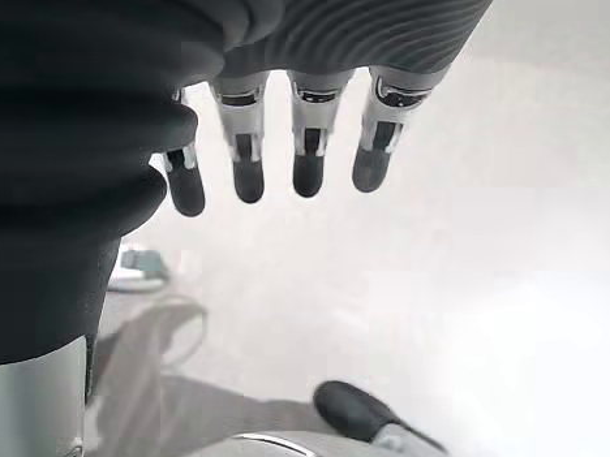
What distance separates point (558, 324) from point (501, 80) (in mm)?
336

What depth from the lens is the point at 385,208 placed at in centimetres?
57.2

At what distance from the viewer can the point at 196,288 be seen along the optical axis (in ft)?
1.923

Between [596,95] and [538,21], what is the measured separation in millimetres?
132

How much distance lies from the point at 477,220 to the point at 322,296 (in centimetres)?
23.0

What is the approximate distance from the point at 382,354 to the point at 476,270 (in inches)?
6.50

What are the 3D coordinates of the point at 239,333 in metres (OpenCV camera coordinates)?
(-0.095, 0.152, 0.563)

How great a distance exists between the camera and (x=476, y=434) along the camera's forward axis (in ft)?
1.620

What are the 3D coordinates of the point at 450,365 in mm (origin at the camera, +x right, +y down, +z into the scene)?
(184, 175, 514)

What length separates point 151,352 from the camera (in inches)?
22.45

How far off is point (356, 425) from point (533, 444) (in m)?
0.212

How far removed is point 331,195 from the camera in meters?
0.590

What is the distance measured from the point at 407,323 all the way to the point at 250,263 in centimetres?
23.3

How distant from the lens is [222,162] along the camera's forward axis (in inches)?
24.80

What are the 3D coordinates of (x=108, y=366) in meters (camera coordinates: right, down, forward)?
(-0.290, 0.205, 0.566)

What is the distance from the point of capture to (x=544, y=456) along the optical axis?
48.3 centimetres

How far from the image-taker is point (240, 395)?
0.544m

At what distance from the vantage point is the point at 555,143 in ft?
1.839
